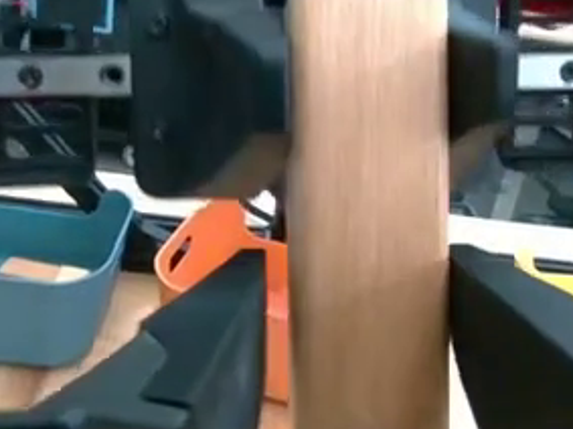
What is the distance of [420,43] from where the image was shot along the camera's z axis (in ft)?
0.30

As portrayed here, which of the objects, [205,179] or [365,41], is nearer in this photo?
[365,41]

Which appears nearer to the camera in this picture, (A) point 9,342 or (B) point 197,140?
(B) point 197,140

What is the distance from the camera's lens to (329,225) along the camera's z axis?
9.3 centimetres

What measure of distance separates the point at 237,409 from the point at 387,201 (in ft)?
0.11

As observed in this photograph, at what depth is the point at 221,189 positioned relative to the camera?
11.4cm

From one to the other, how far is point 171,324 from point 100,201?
0.47 m

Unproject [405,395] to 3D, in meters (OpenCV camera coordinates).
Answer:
(0.017, 0.026, 0.097)

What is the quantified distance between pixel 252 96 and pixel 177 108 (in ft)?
0.13

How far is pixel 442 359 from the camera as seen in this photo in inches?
3.86

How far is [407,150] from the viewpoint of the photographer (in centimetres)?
9.3

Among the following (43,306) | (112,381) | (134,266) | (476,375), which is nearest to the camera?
(112,381)

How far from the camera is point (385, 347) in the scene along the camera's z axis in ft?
0.32

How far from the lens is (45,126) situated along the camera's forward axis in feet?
0.57

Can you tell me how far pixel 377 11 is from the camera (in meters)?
0.09

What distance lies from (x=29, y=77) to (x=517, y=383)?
0.440 ft

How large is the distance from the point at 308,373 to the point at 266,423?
360mm

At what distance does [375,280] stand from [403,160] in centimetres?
1.8

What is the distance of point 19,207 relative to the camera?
571 mm

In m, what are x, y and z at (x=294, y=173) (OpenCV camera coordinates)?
(0.001, -0.006, 0.094)

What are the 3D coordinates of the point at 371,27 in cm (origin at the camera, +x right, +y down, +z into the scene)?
(1.2, -2.6, 9.0)

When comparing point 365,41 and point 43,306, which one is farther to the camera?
point 43,306

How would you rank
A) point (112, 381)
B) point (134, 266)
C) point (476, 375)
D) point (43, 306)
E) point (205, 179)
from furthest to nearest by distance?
1. point (134, 266)
2. point (43, 306)
3. point (205, 179)
4. point (476, 375)
5. point (112, 381)
